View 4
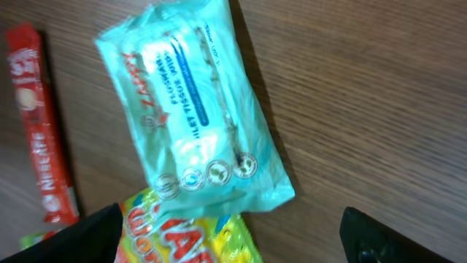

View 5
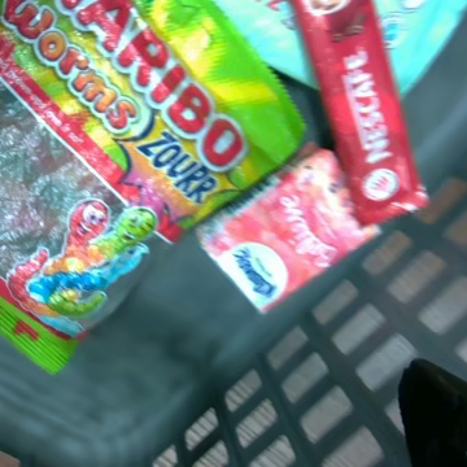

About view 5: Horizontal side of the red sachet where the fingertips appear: left
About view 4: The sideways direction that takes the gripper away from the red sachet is right.
